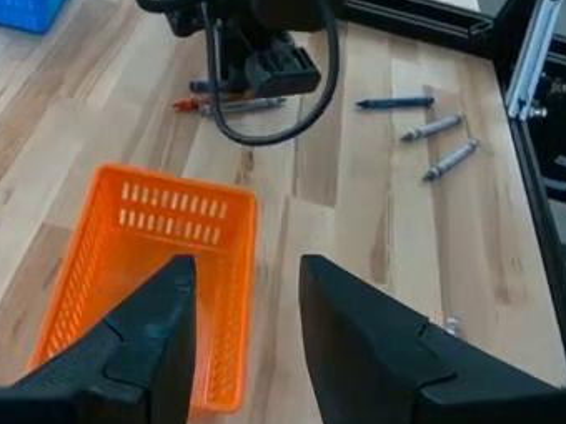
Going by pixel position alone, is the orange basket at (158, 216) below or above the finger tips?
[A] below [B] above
[B] above
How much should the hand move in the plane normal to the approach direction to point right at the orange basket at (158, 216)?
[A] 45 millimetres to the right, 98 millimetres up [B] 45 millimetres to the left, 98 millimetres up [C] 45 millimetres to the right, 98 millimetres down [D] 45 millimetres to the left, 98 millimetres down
[D] 45 millimetres to the left, 98 millimetres down
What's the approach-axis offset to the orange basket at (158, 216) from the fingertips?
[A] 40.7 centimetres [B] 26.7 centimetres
[B] 26.7 centimetres
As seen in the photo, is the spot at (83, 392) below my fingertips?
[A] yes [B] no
[A] yes
